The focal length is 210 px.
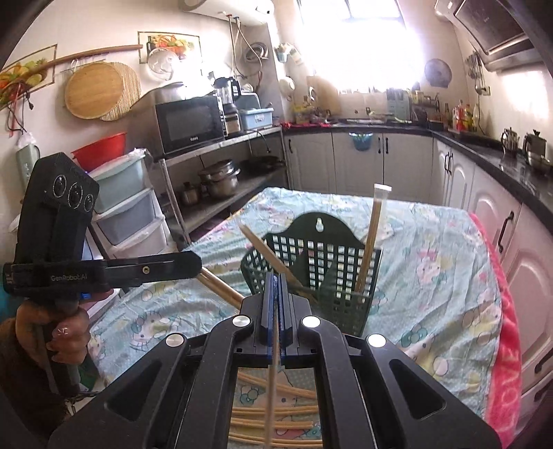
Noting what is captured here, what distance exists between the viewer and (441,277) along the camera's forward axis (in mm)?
304

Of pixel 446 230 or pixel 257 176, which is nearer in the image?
pixel 446 230

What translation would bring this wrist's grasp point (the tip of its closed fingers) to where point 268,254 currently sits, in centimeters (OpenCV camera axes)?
(-0.9, -0.6, 10.5)

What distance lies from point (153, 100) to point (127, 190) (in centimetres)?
45.2

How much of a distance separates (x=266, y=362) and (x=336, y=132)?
1.714 metres

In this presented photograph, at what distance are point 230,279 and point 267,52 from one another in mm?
2126

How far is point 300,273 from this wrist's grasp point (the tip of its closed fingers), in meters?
0.182

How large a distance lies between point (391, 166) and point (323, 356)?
1.706 meters

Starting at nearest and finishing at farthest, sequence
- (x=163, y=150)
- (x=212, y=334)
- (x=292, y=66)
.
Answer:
(x=212, y=334) → (x=163, y=150) → (x=292, y=66)

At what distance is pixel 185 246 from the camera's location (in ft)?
3.457

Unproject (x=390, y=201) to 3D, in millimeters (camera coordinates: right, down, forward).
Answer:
(364, -80, 599)

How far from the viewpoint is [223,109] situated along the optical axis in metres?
1.179

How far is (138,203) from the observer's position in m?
0.797

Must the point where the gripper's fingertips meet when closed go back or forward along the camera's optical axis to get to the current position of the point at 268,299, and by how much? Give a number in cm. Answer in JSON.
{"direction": "back", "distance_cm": 3.6}

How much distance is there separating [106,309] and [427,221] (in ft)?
4.033

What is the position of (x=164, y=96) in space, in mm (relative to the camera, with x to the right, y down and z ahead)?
(-531, -628, 776)

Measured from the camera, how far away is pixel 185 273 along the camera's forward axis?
137 mm

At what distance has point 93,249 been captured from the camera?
681 mm

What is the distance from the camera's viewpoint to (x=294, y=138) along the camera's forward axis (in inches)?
66.92

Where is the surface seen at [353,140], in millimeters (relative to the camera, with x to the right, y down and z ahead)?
(592, -658, 1438)

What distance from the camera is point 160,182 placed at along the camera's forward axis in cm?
117.6

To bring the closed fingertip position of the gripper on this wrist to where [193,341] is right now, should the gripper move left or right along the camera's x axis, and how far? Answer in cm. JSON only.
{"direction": "left", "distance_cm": 3.2}

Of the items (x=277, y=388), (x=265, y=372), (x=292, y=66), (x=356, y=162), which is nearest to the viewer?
(x=277, y=388)

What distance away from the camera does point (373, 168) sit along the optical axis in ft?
4.943

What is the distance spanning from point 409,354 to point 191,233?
1.149 meters

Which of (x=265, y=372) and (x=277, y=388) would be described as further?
(x=265, y=372)

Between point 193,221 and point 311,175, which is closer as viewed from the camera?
point 193,221
